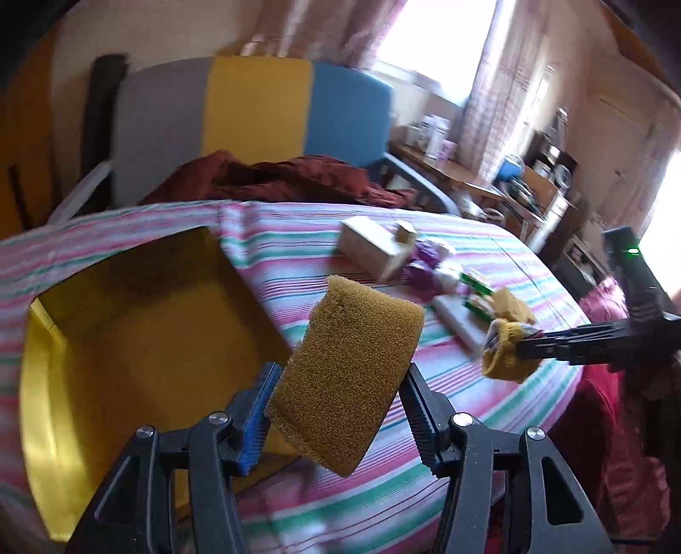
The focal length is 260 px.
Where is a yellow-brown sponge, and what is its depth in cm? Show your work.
Pixel: (349, 367)
Edges: (293, 349), (394, 398)
Apparent span = sqrt((394 - 293)^2 + (398 - 349)^2) = 112 px
Actual span ≈ 4.5 cm
Distance = focal length * actual span / apparent span = 260 * 4.5 / 112 = 10.4 cm
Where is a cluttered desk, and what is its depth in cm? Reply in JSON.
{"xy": [511, 179], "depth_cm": 156.2}
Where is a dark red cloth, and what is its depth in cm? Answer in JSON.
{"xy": [277, 175], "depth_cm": 55.4}
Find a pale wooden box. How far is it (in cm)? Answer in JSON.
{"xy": [370, 252], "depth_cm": 36.1}
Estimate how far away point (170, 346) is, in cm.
22.7
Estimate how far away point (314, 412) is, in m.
0.09
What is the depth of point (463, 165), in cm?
138.6
